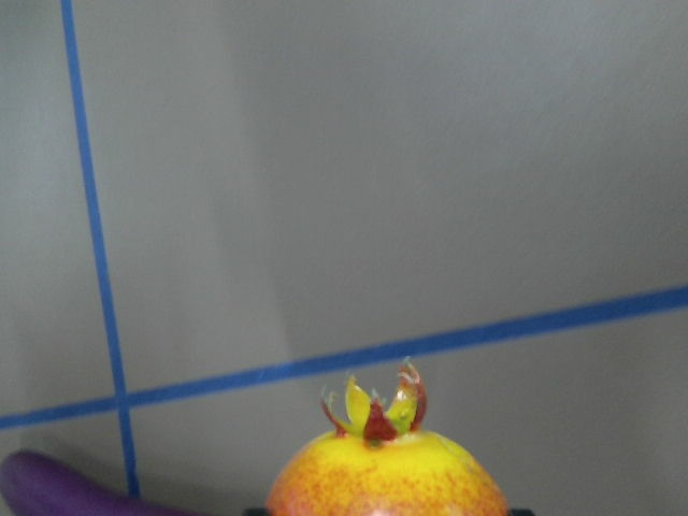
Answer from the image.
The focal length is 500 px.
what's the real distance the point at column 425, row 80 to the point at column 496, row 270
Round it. About 4 inches.
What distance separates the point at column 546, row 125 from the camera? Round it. About 10 inches.
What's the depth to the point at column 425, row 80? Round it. About 11 inches.
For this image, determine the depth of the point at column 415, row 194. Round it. About 11 inches.
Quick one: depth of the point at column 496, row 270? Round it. About 10 inches.
